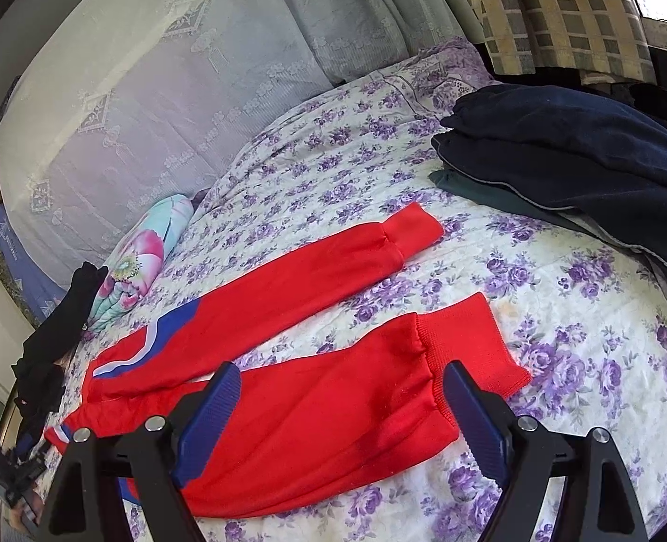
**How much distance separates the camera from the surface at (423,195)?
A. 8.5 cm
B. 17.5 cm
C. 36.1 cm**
C

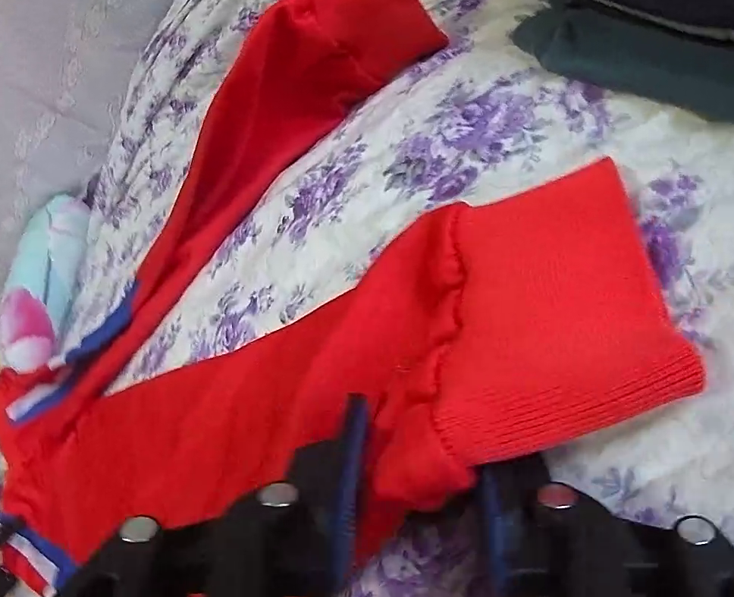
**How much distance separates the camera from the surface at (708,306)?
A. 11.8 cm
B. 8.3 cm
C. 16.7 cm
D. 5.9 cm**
B

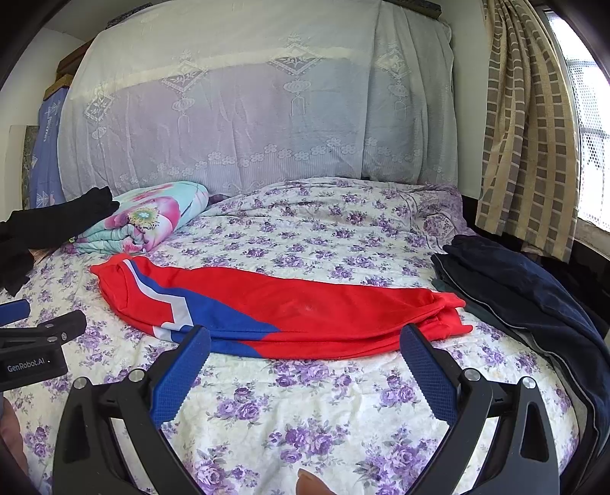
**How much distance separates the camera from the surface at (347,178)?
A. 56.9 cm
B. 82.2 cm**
B

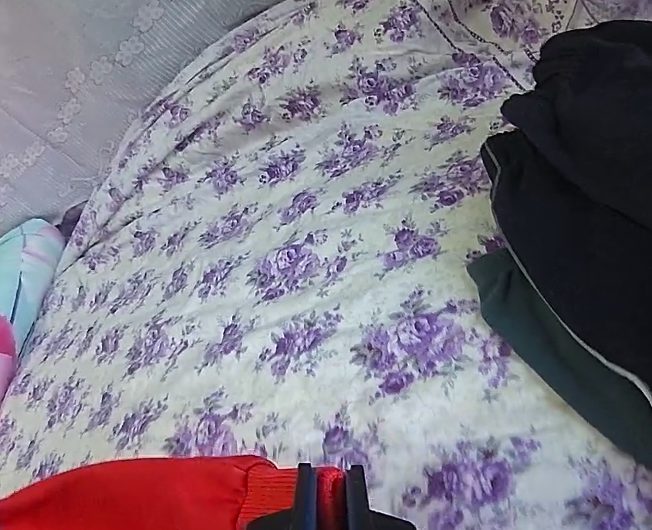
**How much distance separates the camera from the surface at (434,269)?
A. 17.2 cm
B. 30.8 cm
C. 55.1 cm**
B

